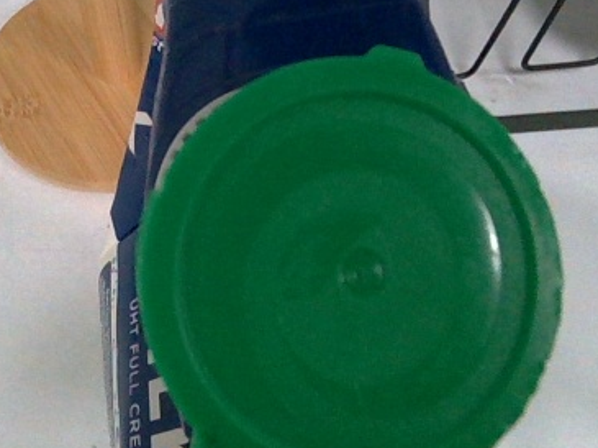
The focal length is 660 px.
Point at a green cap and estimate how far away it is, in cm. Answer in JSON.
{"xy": [349, 271], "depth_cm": 5.7}
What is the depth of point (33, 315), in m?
0.25
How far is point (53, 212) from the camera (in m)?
0.27
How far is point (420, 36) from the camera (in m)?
0.07
